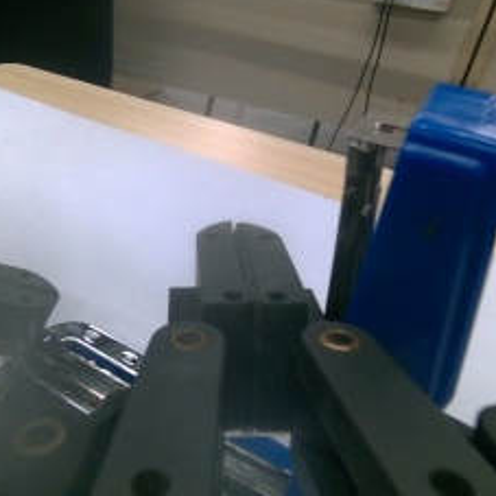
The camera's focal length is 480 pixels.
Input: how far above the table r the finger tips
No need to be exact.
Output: 3in
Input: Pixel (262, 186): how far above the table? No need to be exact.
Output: 0in
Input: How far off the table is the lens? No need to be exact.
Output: 6in
